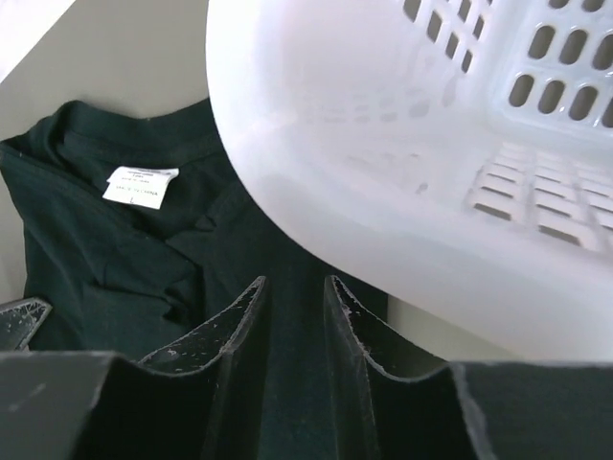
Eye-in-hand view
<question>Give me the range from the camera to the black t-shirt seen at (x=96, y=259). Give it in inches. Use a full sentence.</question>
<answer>From where the picture was taken, the black t-shirt seen at (x=96, y=259) is about 9.0 in away.</answer>
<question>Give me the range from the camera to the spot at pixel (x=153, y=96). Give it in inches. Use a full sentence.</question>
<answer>From where the picture was taken, the spot at pixel (x=153, y=96) is about 8.0 in away.</answer>
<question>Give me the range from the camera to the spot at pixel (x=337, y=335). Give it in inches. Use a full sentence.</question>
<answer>From where the picture was taken, the spot at pixel (x=337, y=335) is about 4.1 in away.</answer>
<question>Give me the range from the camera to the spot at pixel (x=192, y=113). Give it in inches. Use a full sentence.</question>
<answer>From where the picture was taken, the spot at pixel (x=192, y=113) is about 7.7 in away.</answer>
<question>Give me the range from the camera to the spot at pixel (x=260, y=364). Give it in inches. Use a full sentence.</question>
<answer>From where the picture was taken, the spot at pixel (x=260, y=364) is about 4.6 in away.</answer>
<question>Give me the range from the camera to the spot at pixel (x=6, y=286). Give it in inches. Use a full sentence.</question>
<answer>From where the picture was taken, the spot at pixel (x=6, y=286) is about 11.5 in away.</answer>
